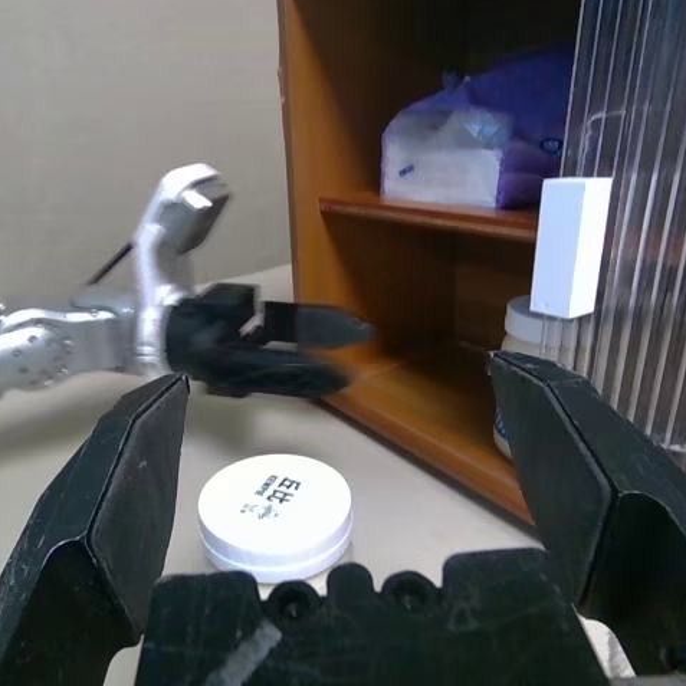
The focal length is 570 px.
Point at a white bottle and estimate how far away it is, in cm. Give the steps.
Pixel: (276, 509)
Edge pixels: (200, 531), (352, 520)
Size in pixels = √((352 − 200)² + (531 − 520)²) = 152 px
Actual size ≈ 4.9 cm
Depth = focal length × actual size / size in pixels = 570 × 4.9 / 152 = 18.4 cm
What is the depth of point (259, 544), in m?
0.17
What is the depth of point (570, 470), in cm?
7.7
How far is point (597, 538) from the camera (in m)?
0.07
